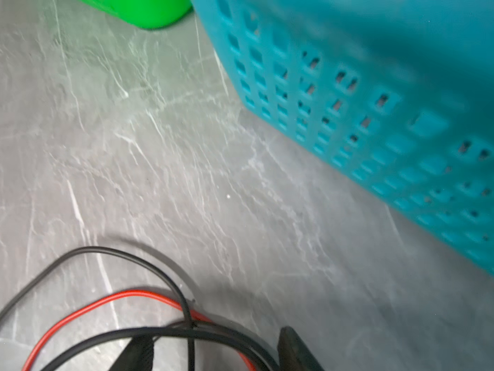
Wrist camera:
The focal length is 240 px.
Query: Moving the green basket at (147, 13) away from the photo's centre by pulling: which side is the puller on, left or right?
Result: Left
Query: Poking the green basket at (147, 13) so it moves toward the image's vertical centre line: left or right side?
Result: Left
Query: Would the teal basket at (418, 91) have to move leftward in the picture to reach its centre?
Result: Yes
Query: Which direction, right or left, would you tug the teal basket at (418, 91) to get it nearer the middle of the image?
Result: Left
